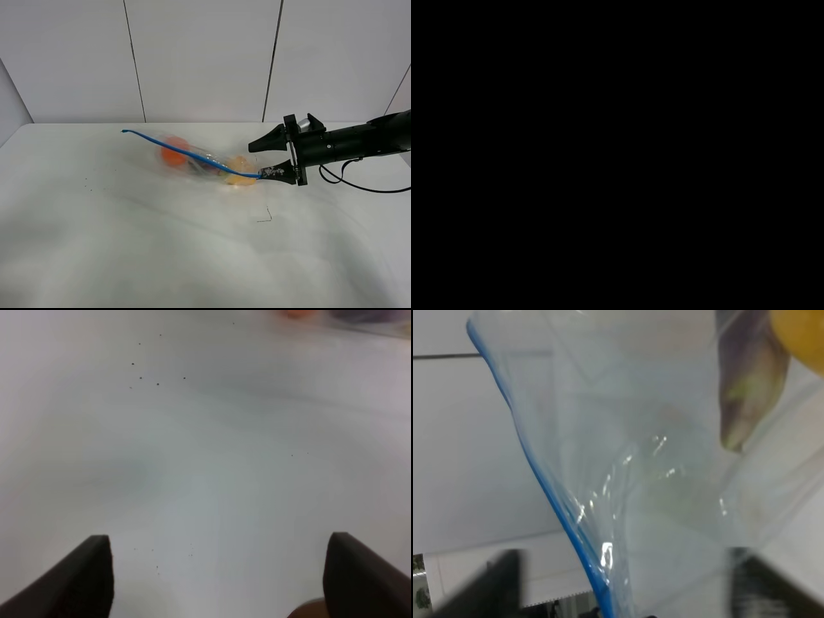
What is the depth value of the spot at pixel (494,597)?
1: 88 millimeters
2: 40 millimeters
1
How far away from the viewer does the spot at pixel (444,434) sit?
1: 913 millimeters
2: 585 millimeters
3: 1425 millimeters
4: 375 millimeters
2
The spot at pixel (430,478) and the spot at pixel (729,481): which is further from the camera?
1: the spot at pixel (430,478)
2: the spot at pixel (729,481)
1
